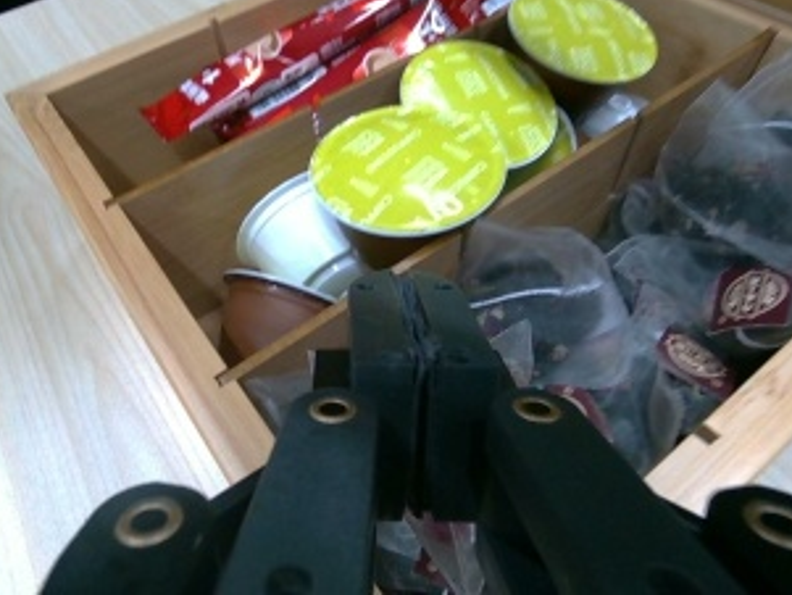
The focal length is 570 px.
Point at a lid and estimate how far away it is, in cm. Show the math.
Position in the image: (580, 32)
Edges: (517, 0), (651, 67)
Size in the image = sqrt((651 - 517)^2 + (67 - 0)^2) = 150 px
True size ≈ 5.2 cm
Distance = focal length * true size / size in the image = 570 * 5.2 / 150 = 19.8 cm
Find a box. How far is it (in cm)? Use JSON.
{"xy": [161, 196], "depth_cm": 16.8}
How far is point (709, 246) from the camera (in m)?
0.159
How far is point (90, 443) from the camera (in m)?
0.199
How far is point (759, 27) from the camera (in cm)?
19.0
